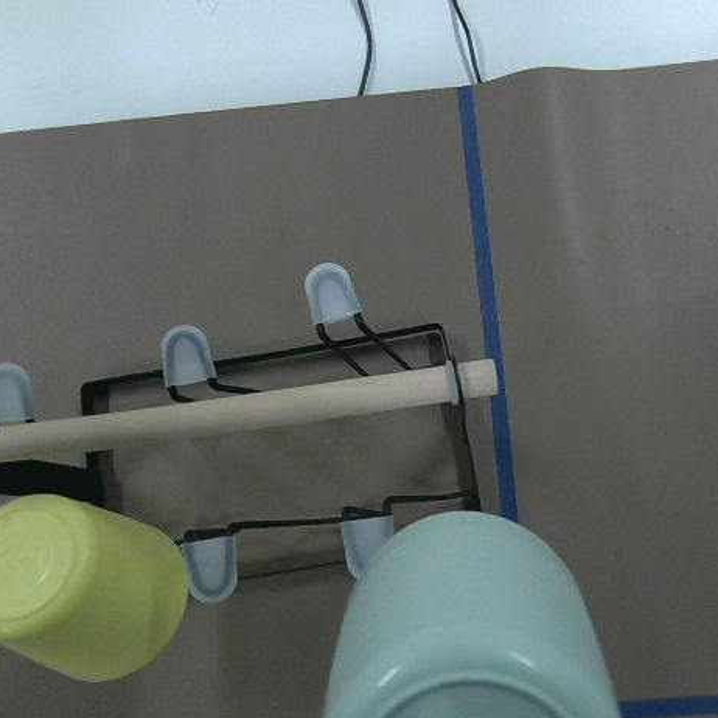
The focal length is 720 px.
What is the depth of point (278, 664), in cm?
42.3
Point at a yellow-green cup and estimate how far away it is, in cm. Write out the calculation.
Position in the image: (73, 583)
Opposite edges: (39, 662), (100, 510)
Size in the image = sqrt((100 - 39)^2 + (662 - 510)^2) = 164 px
Actual size ≈ 6.5 cm
Distance = focal length * actual size / size in the image = 720 * 6.5 / 164 = 28.5 cm
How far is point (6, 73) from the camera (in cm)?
55.2
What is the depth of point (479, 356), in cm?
45.2
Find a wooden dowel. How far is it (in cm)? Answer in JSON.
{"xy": [423, 387], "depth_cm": 26.6}
